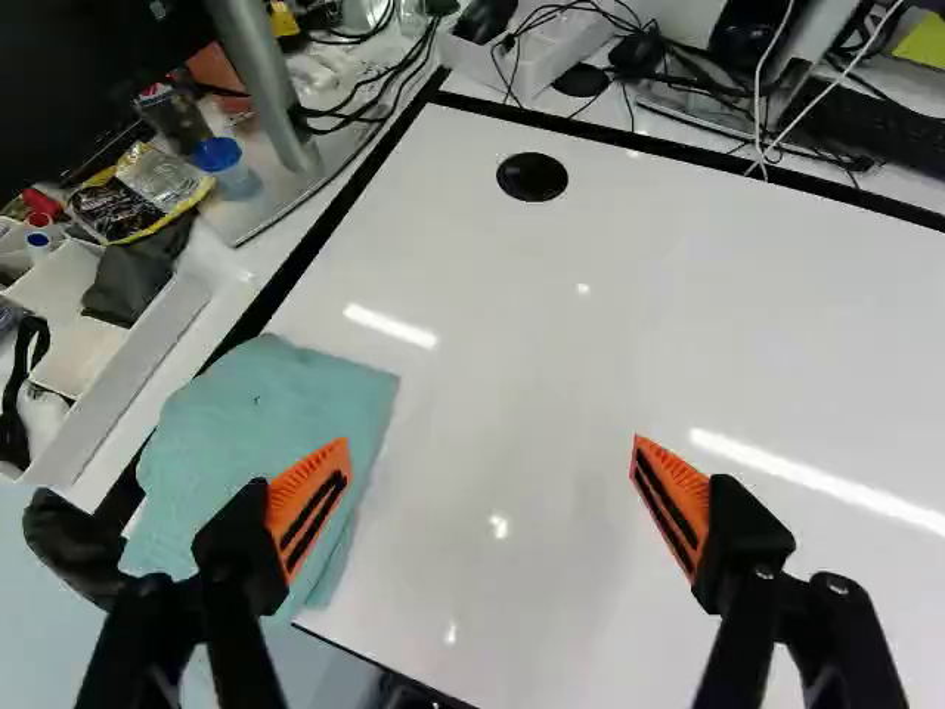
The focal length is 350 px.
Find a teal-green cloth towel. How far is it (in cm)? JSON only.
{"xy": [276, 399], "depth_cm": 27.8}
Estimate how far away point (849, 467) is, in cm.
28.6
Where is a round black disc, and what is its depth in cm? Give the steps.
Pixel: (529, 176)
Opposite edges: (496, 177), (567, 177)
Apparent size = 567 - 496 = 71 px
True size ≈ 8.6 cm
Depth = focal length · true size / apparent size = 350 · 8.6 / 71 = 42.4 cm
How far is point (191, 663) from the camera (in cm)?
80.7
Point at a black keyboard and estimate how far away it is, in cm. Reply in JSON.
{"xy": [851, 118], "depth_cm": 43.7}
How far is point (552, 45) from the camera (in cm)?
46.7
